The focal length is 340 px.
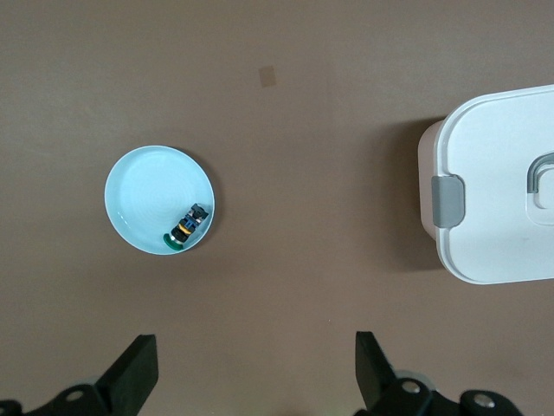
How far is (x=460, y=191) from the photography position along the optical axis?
0.41m

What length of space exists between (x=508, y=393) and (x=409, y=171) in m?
0.47

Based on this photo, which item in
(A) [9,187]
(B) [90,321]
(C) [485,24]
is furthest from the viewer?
(B) [90,321]

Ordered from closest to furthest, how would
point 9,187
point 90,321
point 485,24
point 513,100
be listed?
1. point 513,100
2. point 485,24
3. point 9,187
4. point 90,321

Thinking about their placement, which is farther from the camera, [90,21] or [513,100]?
[90,21]

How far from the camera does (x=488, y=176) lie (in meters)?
0.40

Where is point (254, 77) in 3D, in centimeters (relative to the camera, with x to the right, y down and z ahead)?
(-3.9, -21.0, 52.5)

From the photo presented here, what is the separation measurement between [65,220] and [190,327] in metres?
0.29

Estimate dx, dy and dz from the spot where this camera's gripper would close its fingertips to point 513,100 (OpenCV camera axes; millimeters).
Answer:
(278, -190, 215)

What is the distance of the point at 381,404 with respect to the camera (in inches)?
3.76

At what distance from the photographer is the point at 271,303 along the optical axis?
605 mm

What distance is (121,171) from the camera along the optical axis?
0.56 meters

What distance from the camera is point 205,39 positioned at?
1.691ft

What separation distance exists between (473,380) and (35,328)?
835 mm

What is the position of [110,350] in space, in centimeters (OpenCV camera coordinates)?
(-32.4, 26.6, 63.7)

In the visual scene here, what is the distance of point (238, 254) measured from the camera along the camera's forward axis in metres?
0.59

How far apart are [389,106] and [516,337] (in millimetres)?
477

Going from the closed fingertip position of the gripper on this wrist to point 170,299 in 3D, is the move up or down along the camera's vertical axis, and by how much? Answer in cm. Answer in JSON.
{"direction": "down", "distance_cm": 9.8}

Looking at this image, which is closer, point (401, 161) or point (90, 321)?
point (401, 161)

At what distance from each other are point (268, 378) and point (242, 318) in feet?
0.44

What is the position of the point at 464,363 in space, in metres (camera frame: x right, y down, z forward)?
(0.343, 0.282, 0.618)

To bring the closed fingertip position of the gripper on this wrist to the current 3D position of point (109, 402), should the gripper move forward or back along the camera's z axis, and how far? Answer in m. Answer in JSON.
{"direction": "back", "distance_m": 0.055}

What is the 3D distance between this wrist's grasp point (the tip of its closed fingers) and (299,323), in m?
0.47

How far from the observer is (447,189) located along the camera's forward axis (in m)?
0.41

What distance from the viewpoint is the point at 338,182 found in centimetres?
55.5

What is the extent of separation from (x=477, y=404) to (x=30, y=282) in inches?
28.94

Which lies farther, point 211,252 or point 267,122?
point 211,252
